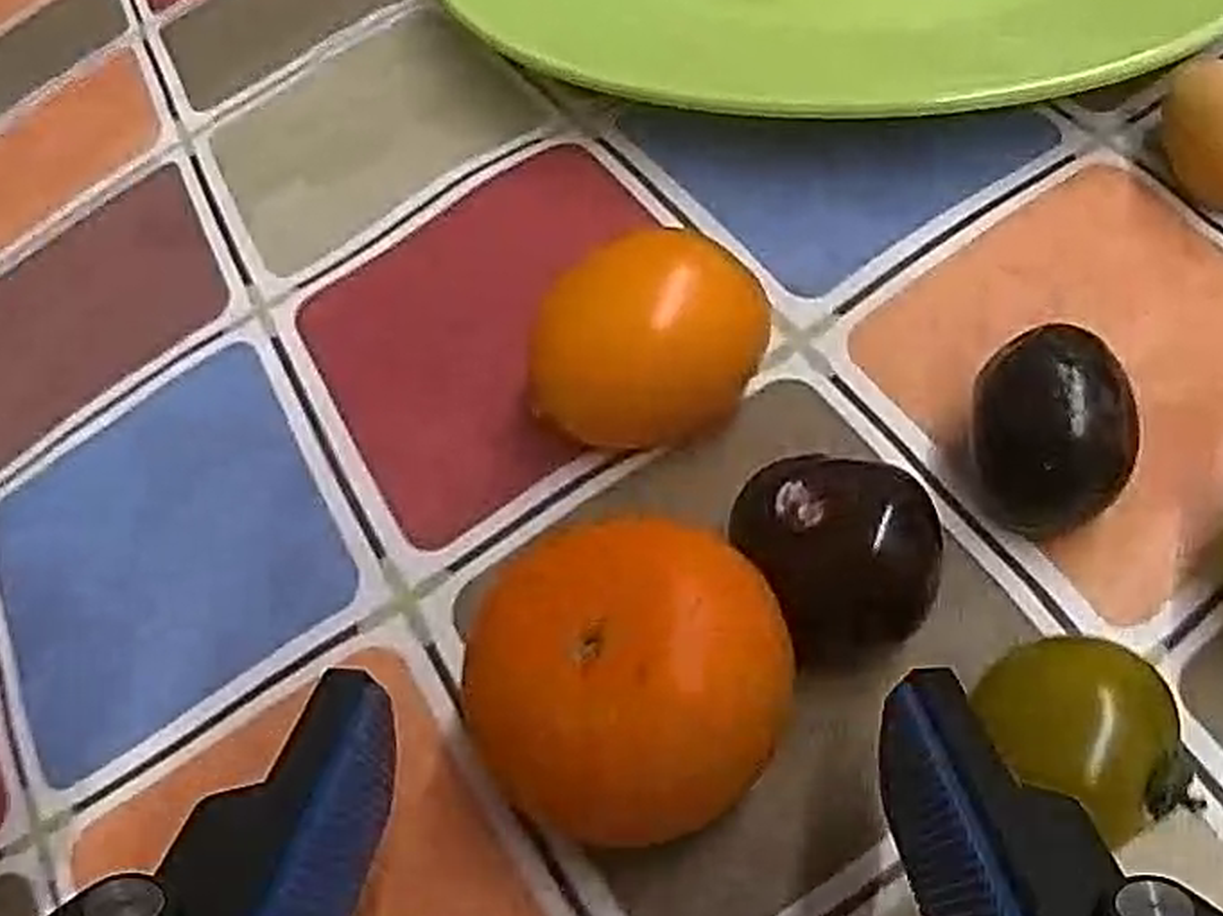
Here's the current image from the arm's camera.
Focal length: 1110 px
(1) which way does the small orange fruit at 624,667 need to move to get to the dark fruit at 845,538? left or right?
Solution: right
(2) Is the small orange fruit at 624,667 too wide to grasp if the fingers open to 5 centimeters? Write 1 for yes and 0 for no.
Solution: 0
